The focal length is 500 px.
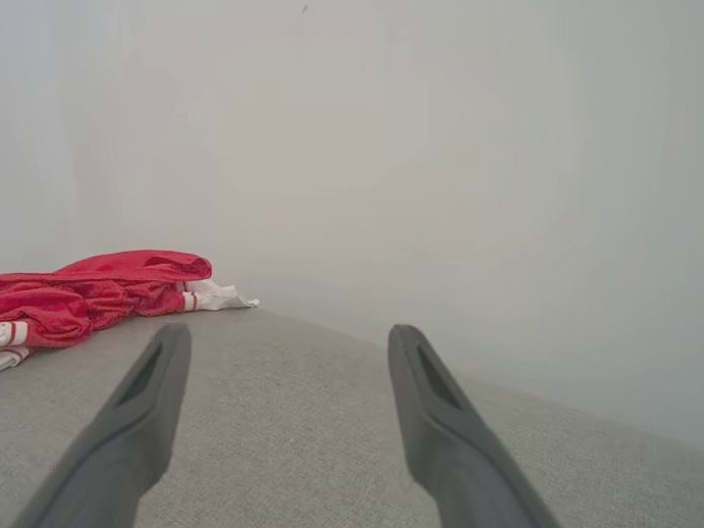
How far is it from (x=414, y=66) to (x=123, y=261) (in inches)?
15.22

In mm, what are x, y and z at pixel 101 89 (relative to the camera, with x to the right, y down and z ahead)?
(-436, -305, 822)

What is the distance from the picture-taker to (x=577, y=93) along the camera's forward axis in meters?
0.512

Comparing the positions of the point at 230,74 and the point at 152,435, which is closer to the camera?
the point at 152,435

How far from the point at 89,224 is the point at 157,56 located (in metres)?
0.411

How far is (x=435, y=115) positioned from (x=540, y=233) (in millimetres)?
171

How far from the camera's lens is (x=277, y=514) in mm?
288

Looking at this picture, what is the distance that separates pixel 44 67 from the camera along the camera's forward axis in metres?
0.866

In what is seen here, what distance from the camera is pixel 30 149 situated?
2.886ft

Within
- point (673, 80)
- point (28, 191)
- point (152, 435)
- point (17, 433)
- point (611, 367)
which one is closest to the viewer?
point (152, 435)

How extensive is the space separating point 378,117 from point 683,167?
11.93 inches

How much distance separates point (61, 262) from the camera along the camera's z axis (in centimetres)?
98.0

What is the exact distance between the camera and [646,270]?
0.538 meters

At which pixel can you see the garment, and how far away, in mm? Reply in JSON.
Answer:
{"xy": [39, 307], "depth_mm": 456}

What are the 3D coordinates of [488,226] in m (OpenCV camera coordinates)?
(0.151, -0.041, 0.595)

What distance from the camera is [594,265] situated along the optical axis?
558 millimetres

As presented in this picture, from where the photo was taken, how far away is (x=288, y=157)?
0.685m

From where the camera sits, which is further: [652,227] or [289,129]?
[289,129]
